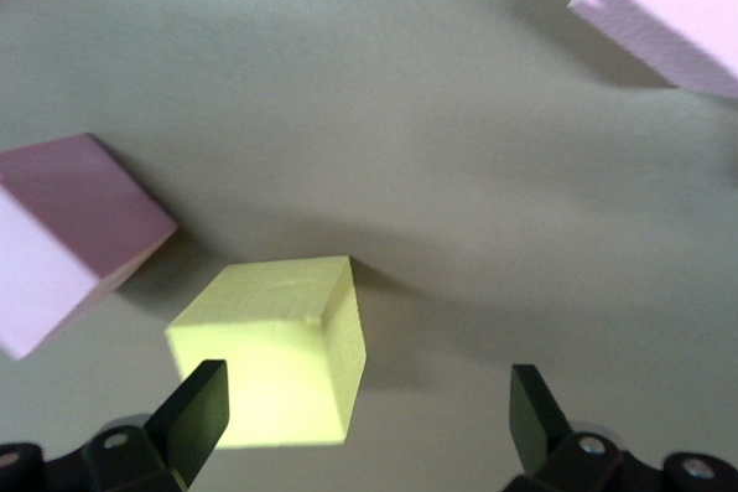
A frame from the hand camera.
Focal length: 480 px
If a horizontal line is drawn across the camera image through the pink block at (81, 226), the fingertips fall below it.
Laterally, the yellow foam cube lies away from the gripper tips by 35mm to the left.
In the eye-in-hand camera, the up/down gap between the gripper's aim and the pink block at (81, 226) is 52mm up.
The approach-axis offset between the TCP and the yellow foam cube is 21mm.
